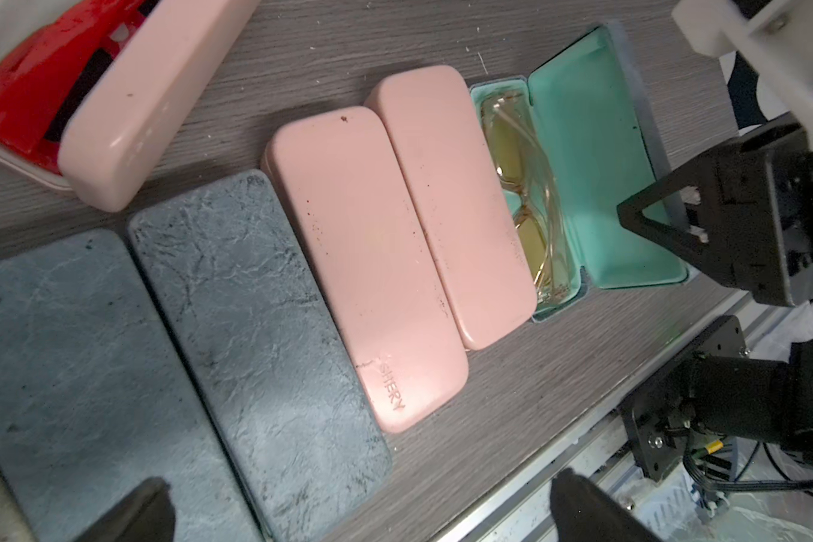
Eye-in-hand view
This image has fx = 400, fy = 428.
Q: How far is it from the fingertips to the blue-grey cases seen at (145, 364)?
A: about 107mm
